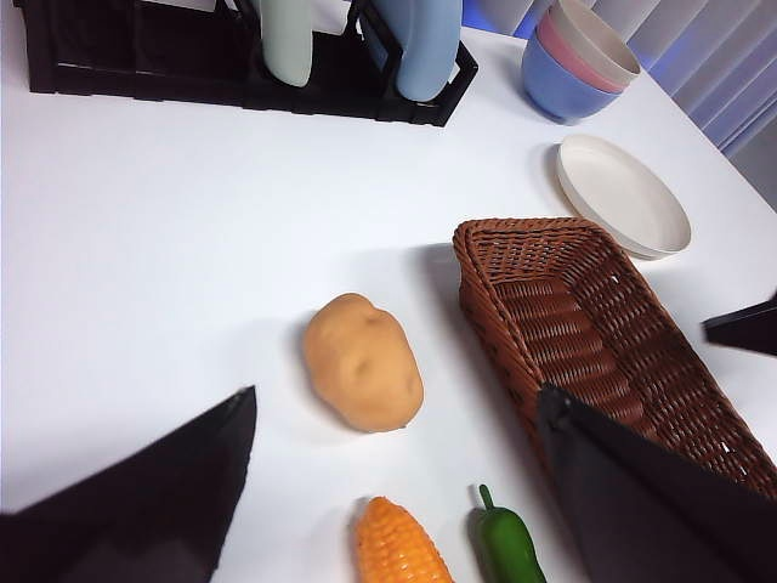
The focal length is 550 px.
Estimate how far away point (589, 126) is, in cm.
82.6
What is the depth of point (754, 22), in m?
1.113
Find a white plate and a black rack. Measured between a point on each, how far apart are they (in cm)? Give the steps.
White plate: pixel (622, 196), depth ≈ 72.0 cm
Black rack: pixel (183, 73), depth ≈ 47.4 cm
Difference across the image ≈ 47.9 cm
Depth difference = 72.0 - 47.4 = 24.6 cm
Distance = √(difference across the image² + depth difference²) = √(47.9² + 24.6²) = 53.8 cm
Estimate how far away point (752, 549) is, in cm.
6.4
